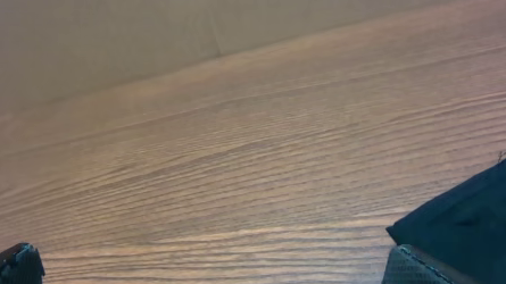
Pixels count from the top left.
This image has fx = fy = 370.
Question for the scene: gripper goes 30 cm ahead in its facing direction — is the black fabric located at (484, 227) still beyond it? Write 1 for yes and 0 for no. 0
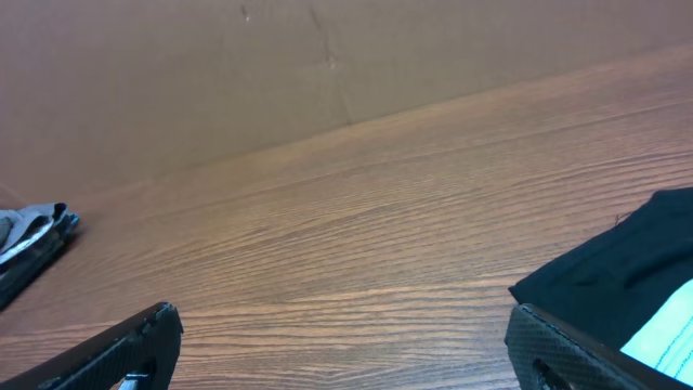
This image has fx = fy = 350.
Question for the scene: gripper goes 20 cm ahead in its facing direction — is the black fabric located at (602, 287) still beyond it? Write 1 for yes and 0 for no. 0
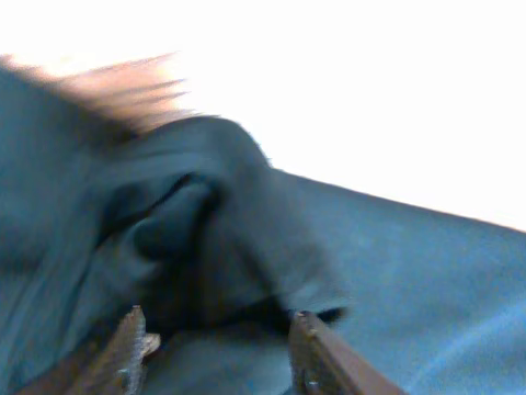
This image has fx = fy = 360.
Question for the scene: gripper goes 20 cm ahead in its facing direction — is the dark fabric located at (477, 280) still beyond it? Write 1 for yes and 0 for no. 0
